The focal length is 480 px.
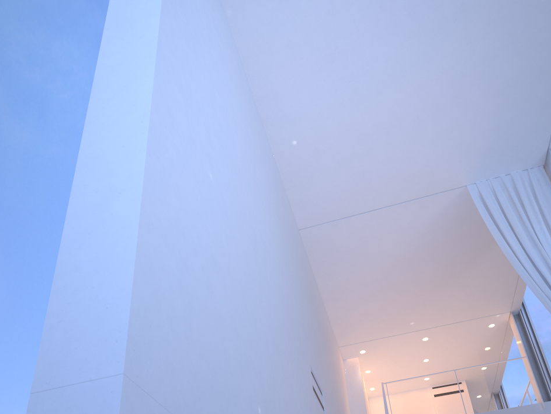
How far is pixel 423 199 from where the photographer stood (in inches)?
147

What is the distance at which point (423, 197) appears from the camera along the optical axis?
12.2ft

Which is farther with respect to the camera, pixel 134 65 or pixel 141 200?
pixel 134 65

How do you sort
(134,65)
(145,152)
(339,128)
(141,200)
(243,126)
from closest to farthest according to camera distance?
(141,200) < (145,152) < (134,65) < (243,126) < (339,128)

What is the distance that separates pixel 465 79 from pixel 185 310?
8.46 ft

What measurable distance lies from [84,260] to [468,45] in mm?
2654

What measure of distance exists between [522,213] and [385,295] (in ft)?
4.77

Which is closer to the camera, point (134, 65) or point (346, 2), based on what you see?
point (134, 65)

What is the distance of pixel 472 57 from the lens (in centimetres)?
312

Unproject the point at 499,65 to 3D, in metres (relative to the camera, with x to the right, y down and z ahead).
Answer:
(1.25, -0.74, 3.15)

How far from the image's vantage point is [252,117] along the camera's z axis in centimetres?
296

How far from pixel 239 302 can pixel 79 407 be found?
0.91m

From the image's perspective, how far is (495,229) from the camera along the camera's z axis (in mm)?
3302

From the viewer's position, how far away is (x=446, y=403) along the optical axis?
545cm

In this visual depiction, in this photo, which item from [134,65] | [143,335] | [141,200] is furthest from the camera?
[134,65]

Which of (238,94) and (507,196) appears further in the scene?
(507,196)

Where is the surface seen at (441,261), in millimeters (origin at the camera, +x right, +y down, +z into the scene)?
(1403, 434, 4175)

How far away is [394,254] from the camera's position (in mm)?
4087

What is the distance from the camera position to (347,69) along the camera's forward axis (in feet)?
10.2

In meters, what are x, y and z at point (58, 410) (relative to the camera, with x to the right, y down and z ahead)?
(-0.38, 0.33, 0.78)

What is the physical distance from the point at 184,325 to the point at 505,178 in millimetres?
3091

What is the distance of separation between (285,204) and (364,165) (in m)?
0.59

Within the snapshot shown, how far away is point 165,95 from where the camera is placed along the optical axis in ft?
4.98
